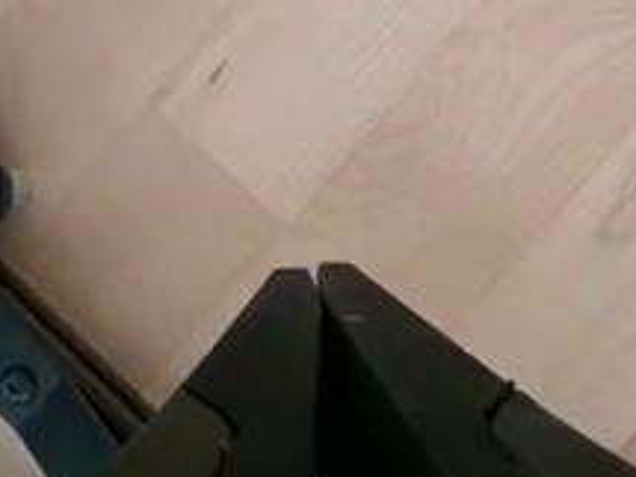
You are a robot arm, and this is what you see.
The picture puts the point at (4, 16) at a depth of 25 cm.
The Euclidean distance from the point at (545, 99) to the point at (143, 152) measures 10 cm.
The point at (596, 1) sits 24 cm from the camera.
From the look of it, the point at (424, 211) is 24 cm from the camera.
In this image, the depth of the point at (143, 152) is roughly 25 cm.
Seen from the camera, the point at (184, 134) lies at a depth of 24 cm.
